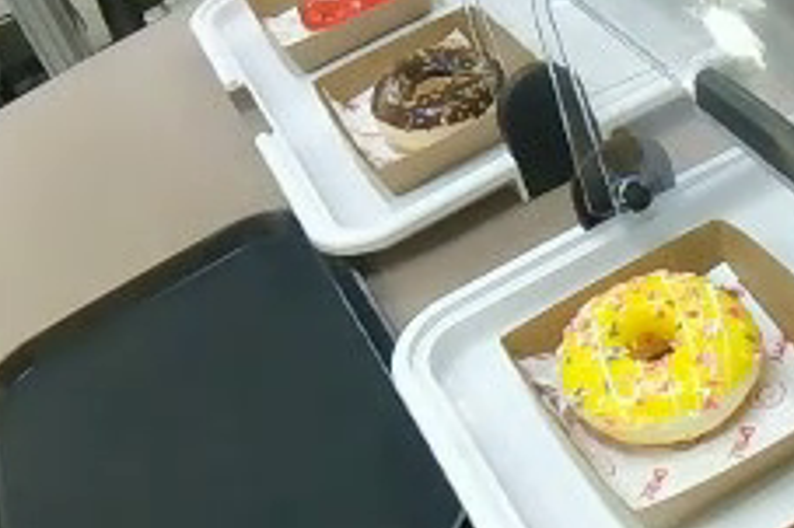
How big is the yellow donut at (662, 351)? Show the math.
Real span ≈ 9.2 cm
Edges: (561, 358), (760, 358)
Span in pixels = 760 - 561 = 199 px
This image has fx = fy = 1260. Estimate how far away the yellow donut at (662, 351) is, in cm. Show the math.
Depth = focal length * real span / span in pixels = 1260 * 9.2 / 199 = 58.3 cm
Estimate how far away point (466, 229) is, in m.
0.734
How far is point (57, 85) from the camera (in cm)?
108.5
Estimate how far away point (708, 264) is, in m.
0.628
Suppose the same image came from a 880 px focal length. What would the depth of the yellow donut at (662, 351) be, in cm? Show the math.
Depth = focal length * real span / span in pixels = 880 * 9.2 / 199 = 40.7 cm
